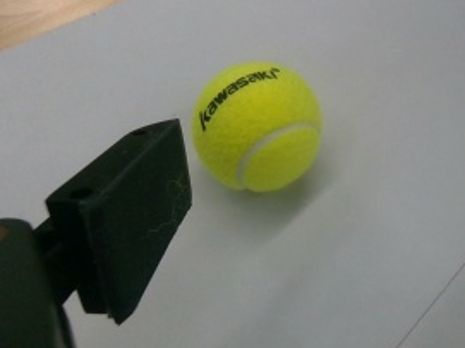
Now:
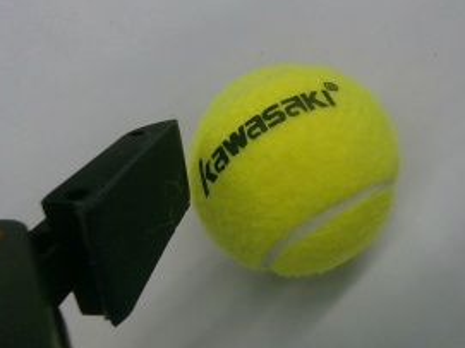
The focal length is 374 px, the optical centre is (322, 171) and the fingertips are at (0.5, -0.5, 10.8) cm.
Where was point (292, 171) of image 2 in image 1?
[252, 109]
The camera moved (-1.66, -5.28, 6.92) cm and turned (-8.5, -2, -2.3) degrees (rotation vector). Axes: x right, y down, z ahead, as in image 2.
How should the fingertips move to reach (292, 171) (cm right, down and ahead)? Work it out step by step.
Same point in image 1: (252, 109)
Lens distortion: small
Corrected for the turn = (252, 109) rotated by (8.5, 2, 2.3) degrees = (267, 48)
Parallax in y = 48 - 171 = -123 px
Pixels from centre = 48 - 171 = -123 px
Depth = (focal length * move down - pixels from centre * move ahead) / parallax = (374 * (-5.28) - (-123) * 6.92) / (-123) = (-1974.72 - (-851.16)) / (-123) = -1123.56 / (-123) = 9.1 cm
Right of the camera = (x - centre x) * depth / focal length = (292 - 322) * 9.1 / 374 = -0.7 cm
Down from the camera = (y - centre y) * depth / focal length = (171 - 171) * 9.1 / 374 = 0.0 cm
Offset = (right, down, depth) - fingertips = (-0.7, 0.0, 9.1) - (0.5, -0.5, 10.8) = (-1.2, 0.5, -1.7) cm
Between the fingers? yes
